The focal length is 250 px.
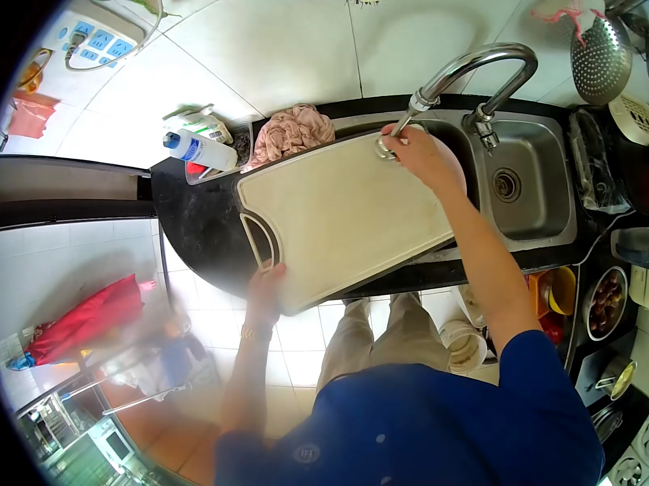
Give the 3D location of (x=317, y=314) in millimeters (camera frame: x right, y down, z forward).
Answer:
(-47, 428, 1461)

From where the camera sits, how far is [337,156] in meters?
0.48

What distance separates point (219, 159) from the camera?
55.7cm

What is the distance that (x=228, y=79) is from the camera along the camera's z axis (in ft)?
1.29

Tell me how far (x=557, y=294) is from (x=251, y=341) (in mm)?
1153

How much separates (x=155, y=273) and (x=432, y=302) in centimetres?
205.8

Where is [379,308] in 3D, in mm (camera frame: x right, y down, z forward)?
(296, 362, 1311)

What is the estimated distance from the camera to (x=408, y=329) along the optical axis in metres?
0.63

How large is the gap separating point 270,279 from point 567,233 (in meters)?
0.77

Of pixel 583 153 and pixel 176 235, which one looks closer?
pixel 583 153

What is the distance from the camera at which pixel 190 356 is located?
1.55 metres

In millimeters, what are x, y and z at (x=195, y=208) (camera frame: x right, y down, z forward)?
(-378, -101, 655)

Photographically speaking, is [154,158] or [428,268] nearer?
[428,268]

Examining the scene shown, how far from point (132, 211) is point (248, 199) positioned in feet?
6.33

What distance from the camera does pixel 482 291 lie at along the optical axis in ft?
1.02

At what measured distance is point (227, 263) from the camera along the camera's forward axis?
25.67 inches

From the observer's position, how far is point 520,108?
0.47 metres

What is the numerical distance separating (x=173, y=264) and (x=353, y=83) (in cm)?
178.8

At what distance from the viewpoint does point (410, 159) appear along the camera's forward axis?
0.39m

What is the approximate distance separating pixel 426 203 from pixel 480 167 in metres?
0.18
